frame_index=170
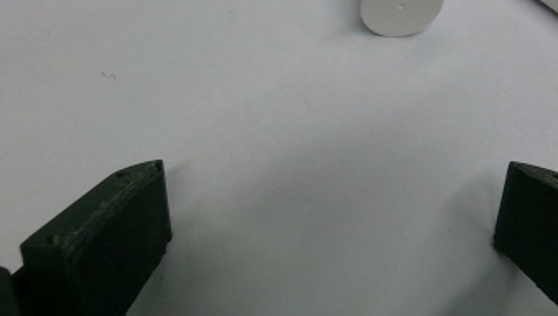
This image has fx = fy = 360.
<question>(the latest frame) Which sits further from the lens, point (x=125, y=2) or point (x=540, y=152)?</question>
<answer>point (x=125, y=2)</answer>
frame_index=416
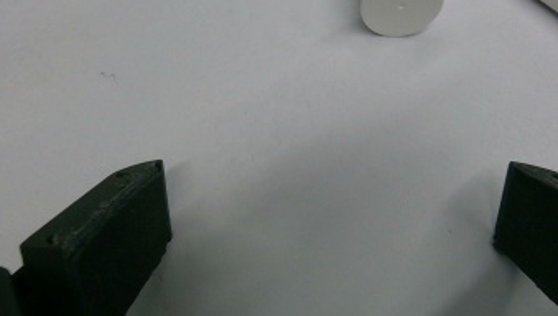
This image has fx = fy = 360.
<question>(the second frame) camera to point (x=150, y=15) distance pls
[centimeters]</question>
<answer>13.8</answer>
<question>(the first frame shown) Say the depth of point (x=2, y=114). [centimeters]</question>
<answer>12.3</answer>
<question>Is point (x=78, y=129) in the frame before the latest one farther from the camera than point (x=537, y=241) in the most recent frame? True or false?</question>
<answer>True.</answer>
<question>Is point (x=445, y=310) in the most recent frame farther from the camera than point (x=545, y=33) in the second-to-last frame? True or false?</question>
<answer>False.</answer>
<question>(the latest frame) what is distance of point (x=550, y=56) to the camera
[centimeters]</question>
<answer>11.8</answer>
